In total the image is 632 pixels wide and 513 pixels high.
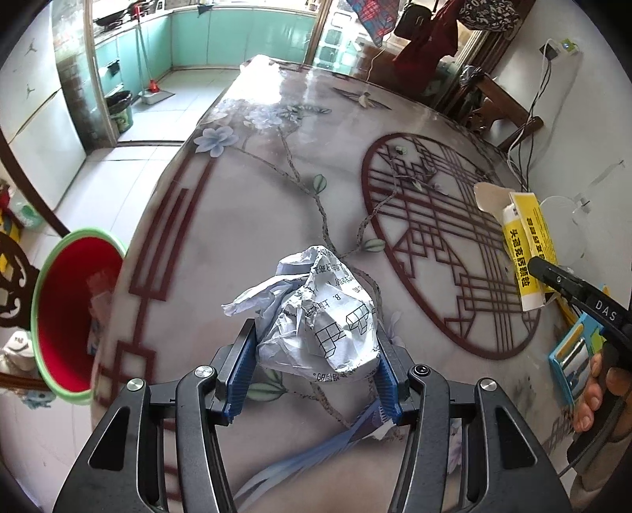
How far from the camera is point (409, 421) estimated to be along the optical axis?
0.205 feet

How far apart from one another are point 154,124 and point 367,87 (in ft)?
5.13

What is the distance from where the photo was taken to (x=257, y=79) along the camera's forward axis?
0.37 meters

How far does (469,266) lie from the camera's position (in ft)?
0.91

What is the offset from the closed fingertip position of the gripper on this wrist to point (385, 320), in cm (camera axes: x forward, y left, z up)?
(8.5, -7.0, -2.3)

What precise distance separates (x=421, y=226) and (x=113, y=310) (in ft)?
1.15

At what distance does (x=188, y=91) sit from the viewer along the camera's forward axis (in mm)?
1508

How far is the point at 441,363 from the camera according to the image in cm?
20.8

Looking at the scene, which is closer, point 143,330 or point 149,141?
point 143,330

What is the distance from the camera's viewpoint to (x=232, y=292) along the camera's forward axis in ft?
0.64

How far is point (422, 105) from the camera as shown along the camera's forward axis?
0.52m

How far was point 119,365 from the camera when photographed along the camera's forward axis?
0.457 feet

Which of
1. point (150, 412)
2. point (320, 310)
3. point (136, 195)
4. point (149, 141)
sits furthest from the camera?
point (149, 141)

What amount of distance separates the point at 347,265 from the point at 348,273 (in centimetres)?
12.5

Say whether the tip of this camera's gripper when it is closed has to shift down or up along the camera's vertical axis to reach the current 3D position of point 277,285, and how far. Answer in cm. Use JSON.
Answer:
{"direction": "up", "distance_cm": 2.3}

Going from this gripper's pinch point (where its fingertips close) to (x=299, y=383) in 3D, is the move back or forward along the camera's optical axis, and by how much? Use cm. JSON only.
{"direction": "forward", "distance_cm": 4.4}

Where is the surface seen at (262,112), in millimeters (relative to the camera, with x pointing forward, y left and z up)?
(317, 75, 225)

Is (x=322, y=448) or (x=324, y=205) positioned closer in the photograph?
(x=322, y=448)

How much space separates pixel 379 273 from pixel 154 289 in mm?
212

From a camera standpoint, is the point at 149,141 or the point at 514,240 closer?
the point at 514,240

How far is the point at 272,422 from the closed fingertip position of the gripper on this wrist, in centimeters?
10.0

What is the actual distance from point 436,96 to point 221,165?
46.97 inches

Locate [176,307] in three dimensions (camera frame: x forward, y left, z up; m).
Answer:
(0.176, 0.112, -0.040)

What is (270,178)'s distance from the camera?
0.849 ft

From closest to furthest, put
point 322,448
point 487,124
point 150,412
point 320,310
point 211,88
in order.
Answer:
point 150,412, point 320,310, point 322,448, point 487,124, point 211,88

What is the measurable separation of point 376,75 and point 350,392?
1.16 m

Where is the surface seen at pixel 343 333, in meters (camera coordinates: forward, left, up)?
(0.090, -0.012, -0.028)
